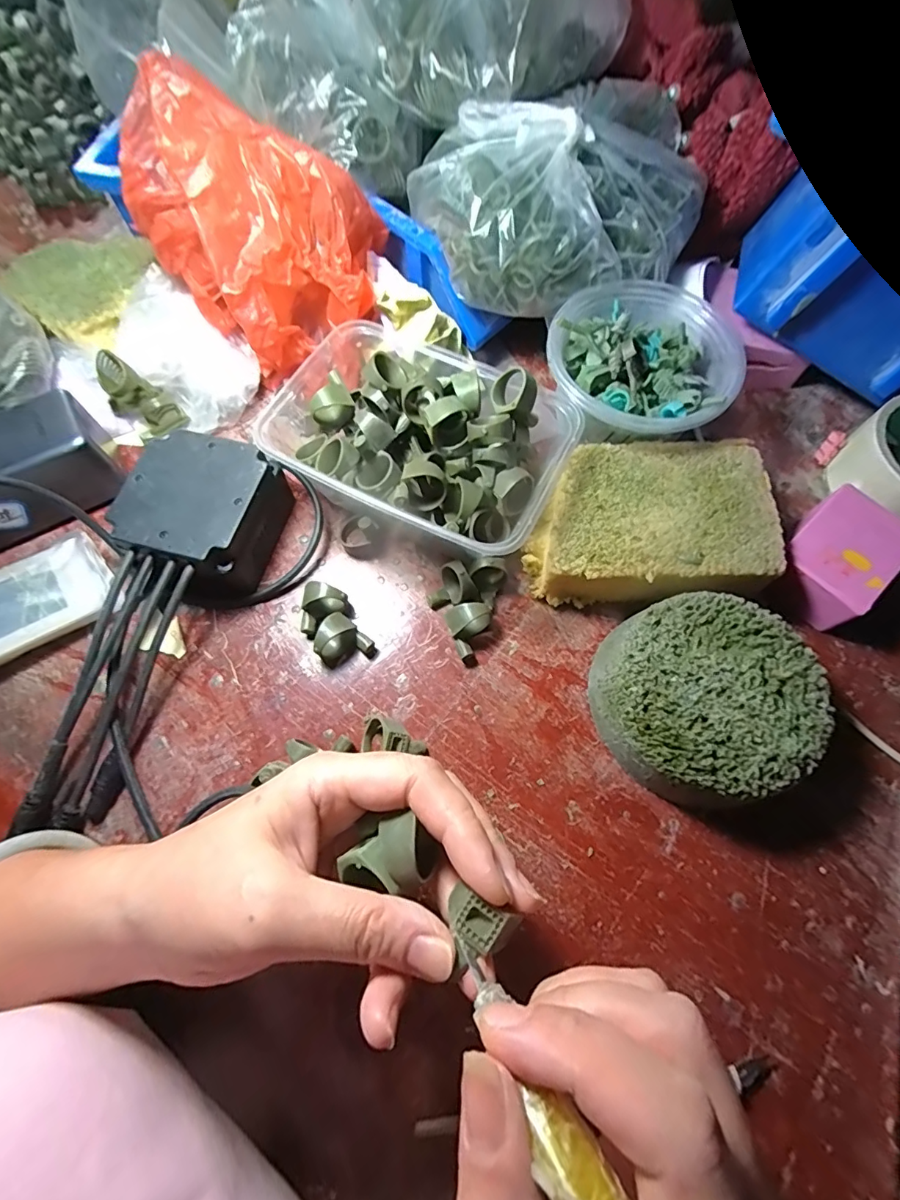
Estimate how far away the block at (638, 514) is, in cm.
29.4
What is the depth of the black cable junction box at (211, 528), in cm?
29.3
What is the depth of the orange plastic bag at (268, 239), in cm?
30.3
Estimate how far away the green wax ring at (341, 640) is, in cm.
27.9
